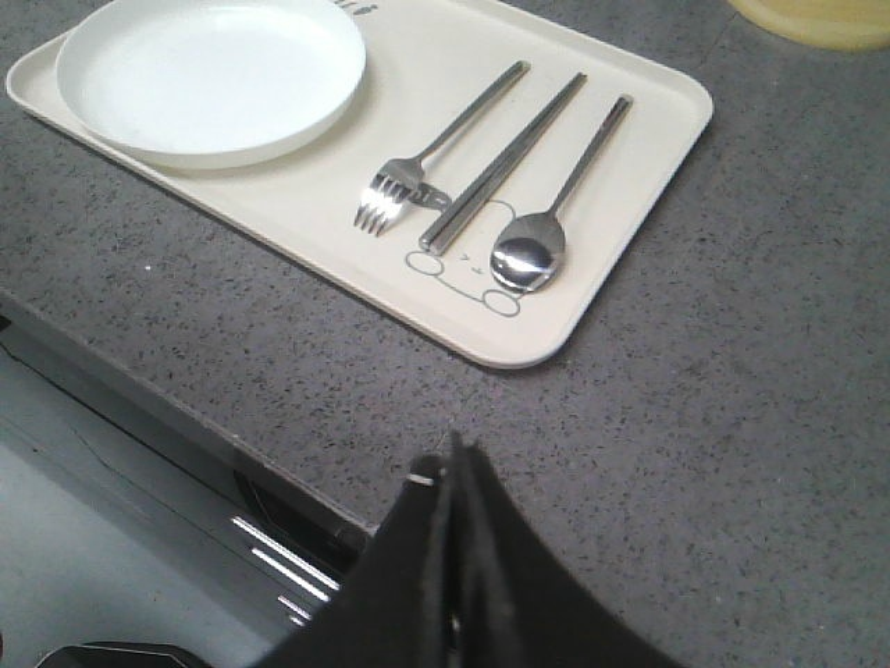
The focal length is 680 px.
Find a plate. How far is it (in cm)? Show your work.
Location: (199, 84)
Edge pixels: (57, 84), (358, 84)
Apparent span = 358 - 57 = 301 px
Real span ≈ 17.5 cm
Distance = focal length · real span / apparent span = 680 · 17.5 / 301 = 39.5 cm
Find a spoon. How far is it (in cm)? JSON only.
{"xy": [530, 247], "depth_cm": 35.7}
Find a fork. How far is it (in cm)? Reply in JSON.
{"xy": [397, 181], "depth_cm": 37.5}
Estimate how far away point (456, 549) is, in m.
0.09
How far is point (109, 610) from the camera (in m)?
0.93
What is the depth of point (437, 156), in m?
0.41
